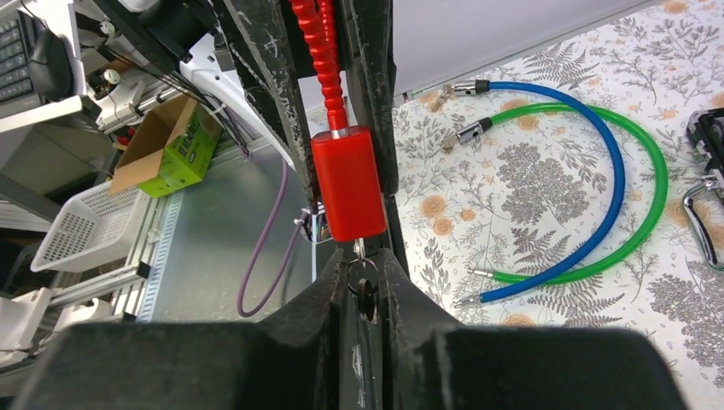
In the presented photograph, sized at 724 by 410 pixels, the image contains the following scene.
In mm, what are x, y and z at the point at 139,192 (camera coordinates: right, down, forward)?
(-578, -43, 938)

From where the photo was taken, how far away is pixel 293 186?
716 millimetres

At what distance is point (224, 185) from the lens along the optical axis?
80.6 cm

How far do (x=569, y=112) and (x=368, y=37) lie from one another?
1.817 feet

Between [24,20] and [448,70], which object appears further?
[448,70]

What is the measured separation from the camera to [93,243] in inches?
44.15

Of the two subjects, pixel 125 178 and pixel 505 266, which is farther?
pixel 125 178

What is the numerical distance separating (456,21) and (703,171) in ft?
1.538

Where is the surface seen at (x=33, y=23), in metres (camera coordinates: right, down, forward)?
(-0.509, -0.285, 0.562)

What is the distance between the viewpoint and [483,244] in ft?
1.639

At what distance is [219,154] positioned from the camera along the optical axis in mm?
878

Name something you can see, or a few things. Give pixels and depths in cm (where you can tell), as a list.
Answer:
- small dark key (365, 291): 11.6 cm
- green cable (662, 185)
- blue cable (618, 172)

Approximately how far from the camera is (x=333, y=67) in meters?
0.103

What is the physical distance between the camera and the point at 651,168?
46.7 cm

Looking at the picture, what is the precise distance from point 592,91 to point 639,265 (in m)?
0.291

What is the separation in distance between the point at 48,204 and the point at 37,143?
0.660 meters

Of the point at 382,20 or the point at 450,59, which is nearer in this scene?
the point at 382,20

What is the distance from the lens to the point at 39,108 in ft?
1.900
